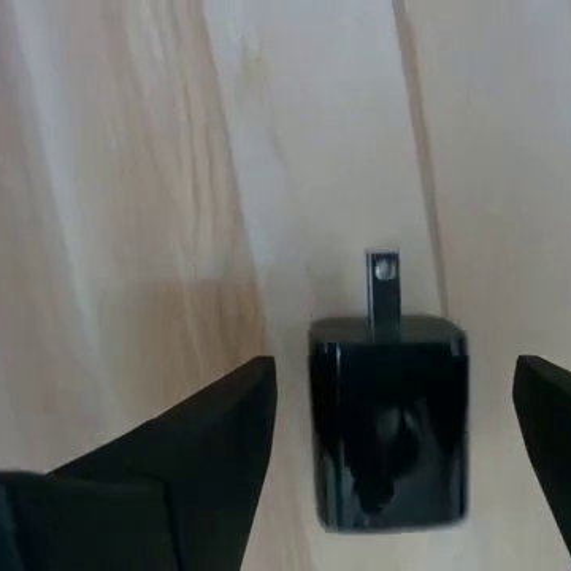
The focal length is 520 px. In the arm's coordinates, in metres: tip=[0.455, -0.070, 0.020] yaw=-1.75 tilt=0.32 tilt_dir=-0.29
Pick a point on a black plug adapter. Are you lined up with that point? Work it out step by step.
Black plug adapter: at (386, 419)
Where the gripper would land: (401, 380)
Gap right in the picture ≈ -0.004 m
Gap up in the picture ≈ -0.005 m
Picture right, in the arm's axes = (cos(yaw), sin(yaw)) = (cos(-1.75), sin(-1.75)) = (-0.178, -0.984)
Picture up, in the arm's axes = (-sin(yaw), cos(yaw)) = (0.984, -0.178)
Move = gap right × picture right + gap up × picture up = -0.004 × (-0.178, -0.984) + (-0.005) × (0.984, -0.178) = (-0.004, 0.005) m
Goal = tip + move = (0.455, -0.070) + (-0.004, 0.005) = (0.451, -0.065) m
Distance to move = √((-0.004)² + 0.005²) = 0.006 m
Lined up (within 0.02 m)? 0.006 < 0.02, so yes
